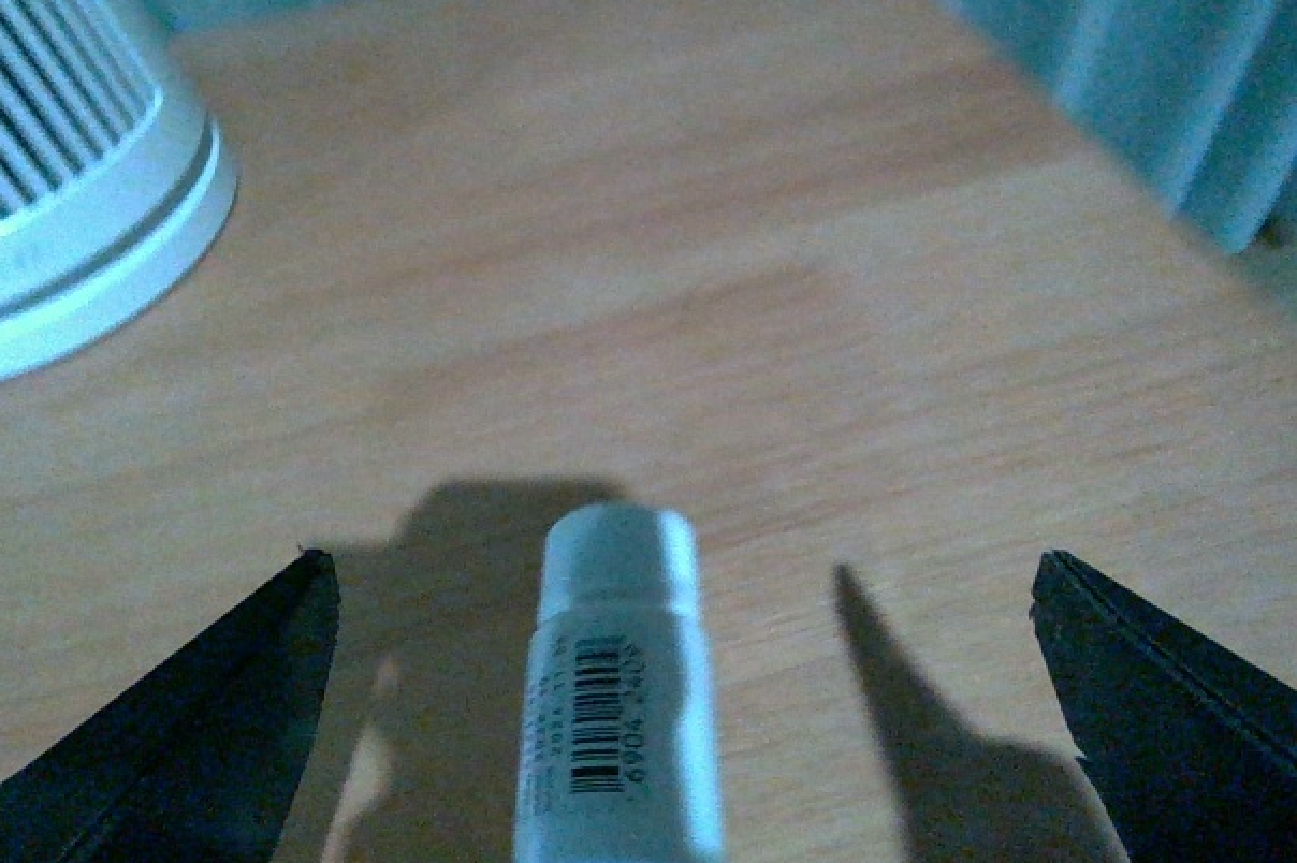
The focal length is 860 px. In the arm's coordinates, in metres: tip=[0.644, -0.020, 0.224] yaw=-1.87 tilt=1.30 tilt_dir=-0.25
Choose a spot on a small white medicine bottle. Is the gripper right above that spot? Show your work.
Small white medicine bottle: at (615, 728)
Going straight down, the gripper lands at: (710, 759)
Gap right in the picture ≈ -0.010 m
Gap up in the picture ≈ -0.009 m, ignoring height (the point only appears above the landing spot because of the viewpoint)
Picture right, in the arm's axes = (cos(yaw), sin(yaw)) = (cos(-1.87), sin(-1.87)) = (-0.295, -0.956)
Picture up, in the arm's axes = (-sin(yaw), cos(yaw)) = (0.956, -0.295)
Move = gap right × picture right + gap up × picture up = -0.010 × (-0.295, -0.956) + (-0.009) × (0.956, -0.295) = (-0.006, 0.012) m
Goal = tip + move = (0.644, -0.020) + (-0.006, 0.012) = (0.638, -0.008) m
Distance to move = √((-0.006)² + 0.012²) = 0.013 m
Lined up (within 0.02 m)? 0.013 < 0.02, so yes
